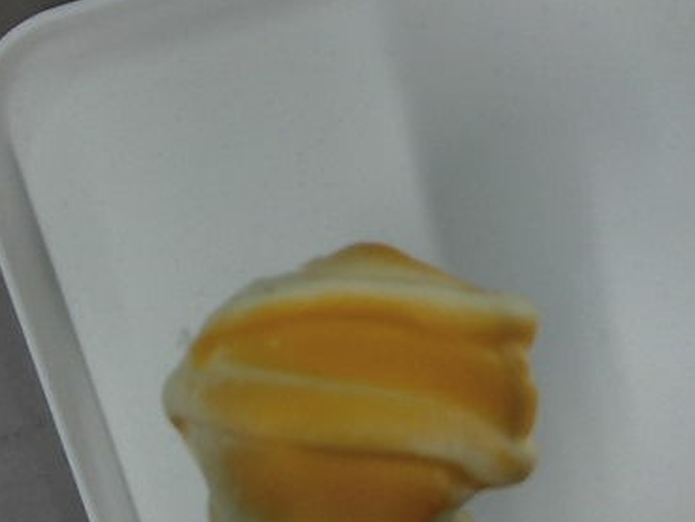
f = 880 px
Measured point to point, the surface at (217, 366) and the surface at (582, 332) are 144mm apart.
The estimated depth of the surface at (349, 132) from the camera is 235mm.
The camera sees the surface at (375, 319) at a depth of 138mm.
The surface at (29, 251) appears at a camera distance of 230mm.
